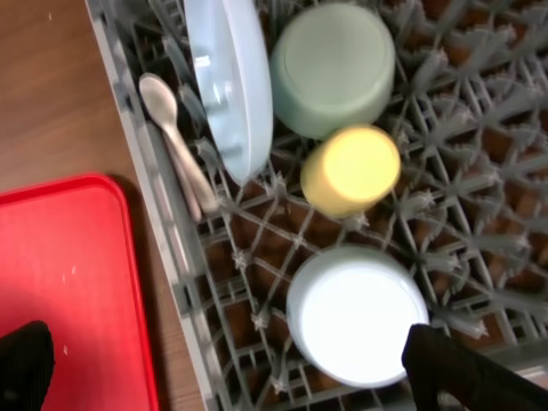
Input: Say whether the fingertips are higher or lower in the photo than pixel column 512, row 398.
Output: higher
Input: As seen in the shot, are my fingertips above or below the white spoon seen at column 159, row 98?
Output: below
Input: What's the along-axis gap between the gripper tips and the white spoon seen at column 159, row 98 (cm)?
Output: 32 cm
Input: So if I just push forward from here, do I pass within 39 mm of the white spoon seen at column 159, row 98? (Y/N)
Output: N
